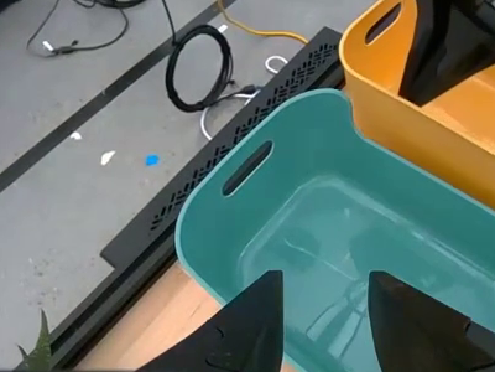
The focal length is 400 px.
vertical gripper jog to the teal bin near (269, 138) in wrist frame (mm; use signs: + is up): +16
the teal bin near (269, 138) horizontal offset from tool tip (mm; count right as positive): -29
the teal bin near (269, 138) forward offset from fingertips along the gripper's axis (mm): 156
